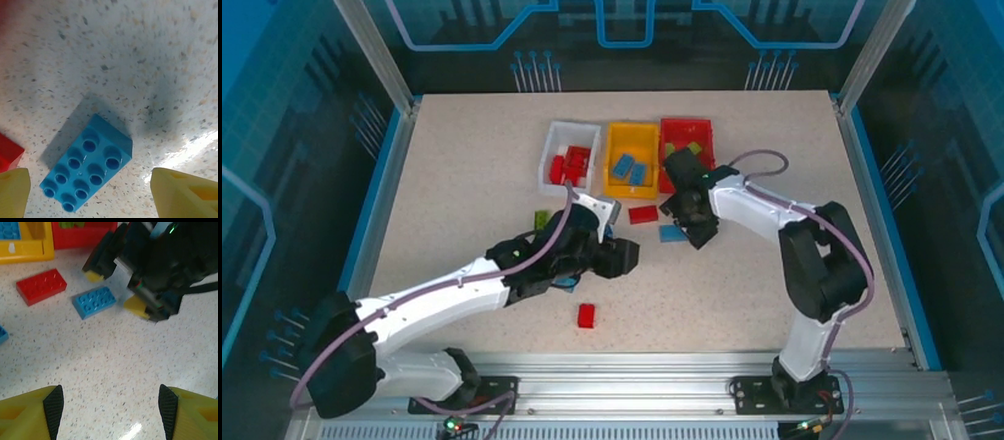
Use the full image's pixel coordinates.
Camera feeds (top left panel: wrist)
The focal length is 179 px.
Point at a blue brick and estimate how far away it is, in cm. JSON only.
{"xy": [86, 169], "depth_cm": 10.9}
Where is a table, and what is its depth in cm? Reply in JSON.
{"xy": [132, 59], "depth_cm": 10.0}
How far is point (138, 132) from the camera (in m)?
0.113
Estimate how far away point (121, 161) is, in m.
0.100
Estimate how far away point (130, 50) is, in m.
0.098
